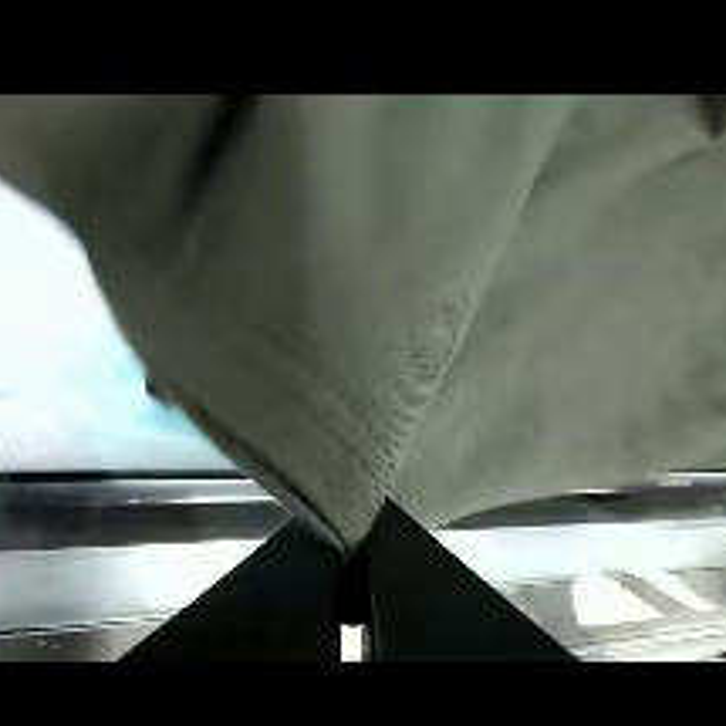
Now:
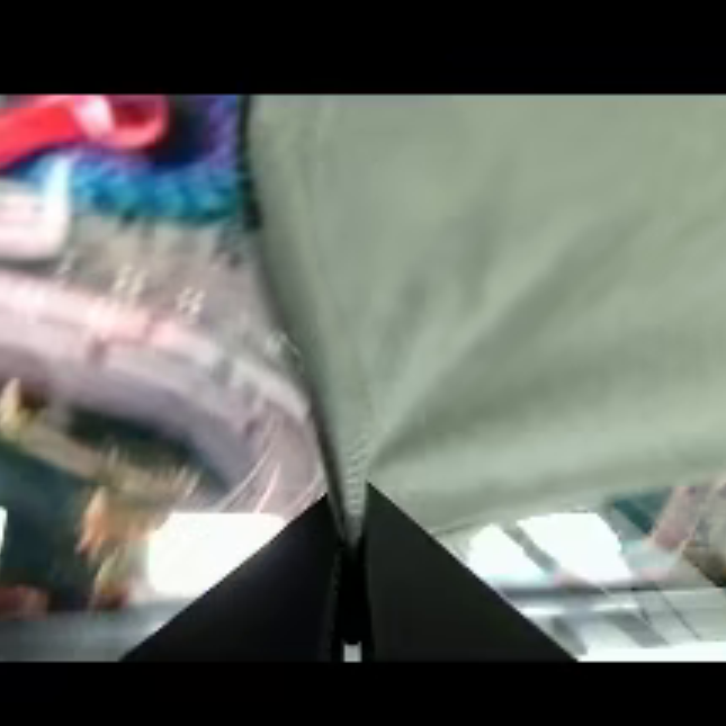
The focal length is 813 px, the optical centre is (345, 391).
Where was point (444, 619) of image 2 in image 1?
on the gripper
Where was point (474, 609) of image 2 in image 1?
on the gripper
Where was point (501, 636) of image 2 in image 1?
on the gripper
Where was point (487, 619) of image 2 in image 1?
on the gripper
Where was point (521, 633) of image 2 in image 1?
on the gripper
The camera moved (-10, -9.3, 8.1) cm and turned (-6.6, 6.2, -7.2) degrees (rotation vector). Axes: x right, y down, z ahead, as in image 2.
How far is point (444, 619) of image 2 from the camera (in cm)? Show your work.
In image 1: it moves with the camera, so can't triangulate
Estimated depth ~ 10.8 cm
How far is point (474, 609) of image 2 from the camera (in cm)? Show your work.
In image 1: it moves with the camera, so can't triangulate
Estimated depth ~ 11.2 cm
